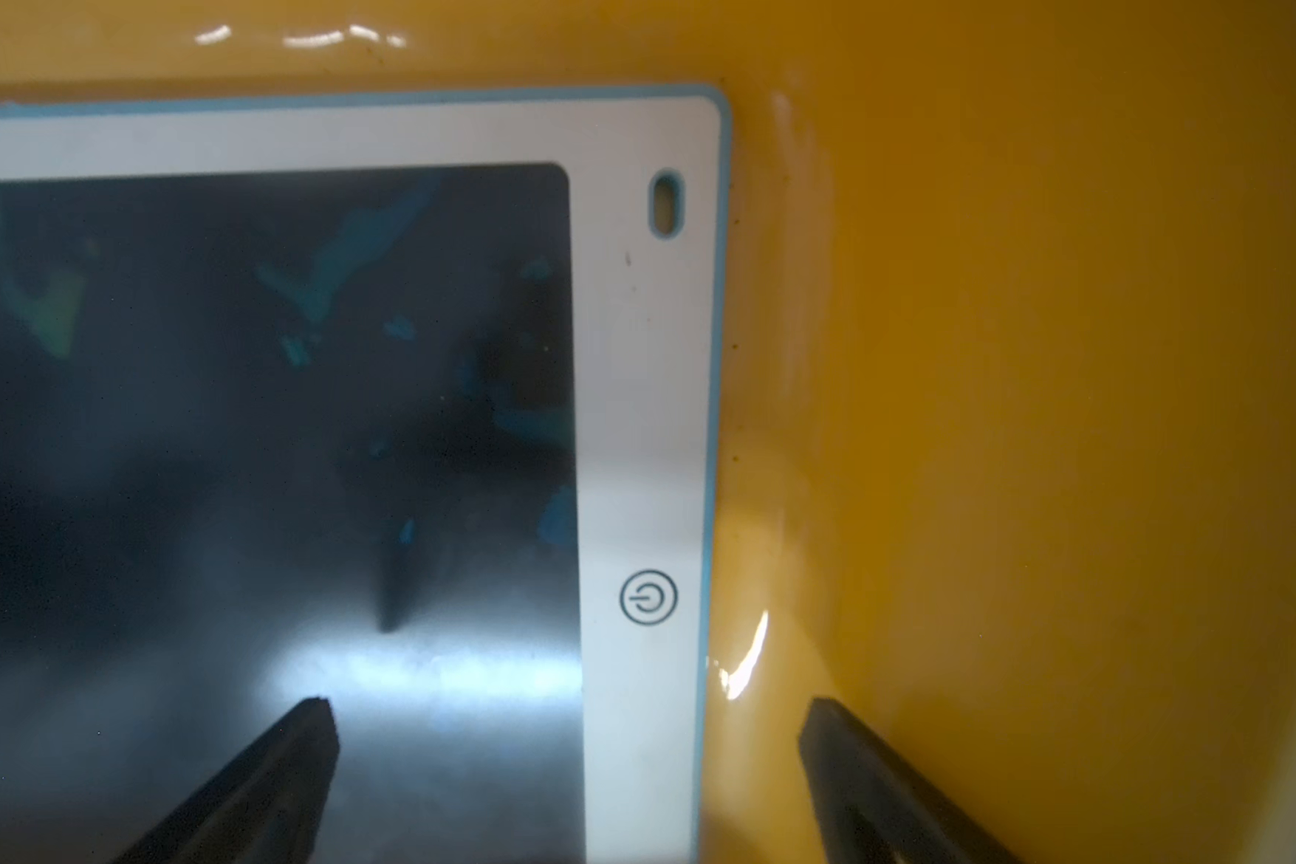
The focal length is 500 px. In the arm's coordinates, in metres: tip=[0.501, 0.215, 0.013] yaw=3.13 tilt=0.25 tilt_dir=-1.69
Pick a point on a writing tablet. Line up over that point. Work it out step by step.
Writing tablet: at (242, 384)
Going straight down, the gripper lands at: (579, 713)
Error right in the picture ≈ -0.056 m
Error up in the picture ≈ 0.061 m
Picture right, in the arm's axes = (cos(yaw), sin(yaw)) = (cos(3.13), sin(3.13)) = (-1.000, 0.012)
Picture up, in the arm's axes = (-sin(yaw), cos(yaw)) = (-0.012, -1.000)
Move = error right · picture right + error up · picture up = -0.056 · (-1.000, 0.012) + 0.061 · (-0.012, -1.000) = (0.055, -0.062) m
Goal = tip + move = (0.501, 0.215) + (0.055, -0.062) = (0.556, 0.153) m
Length of the move = √(0.055² + (-0.062)²) = 0.083 m
Lined up before moving (within 0.02 m)? 0.083 ≥ 0.02, so no
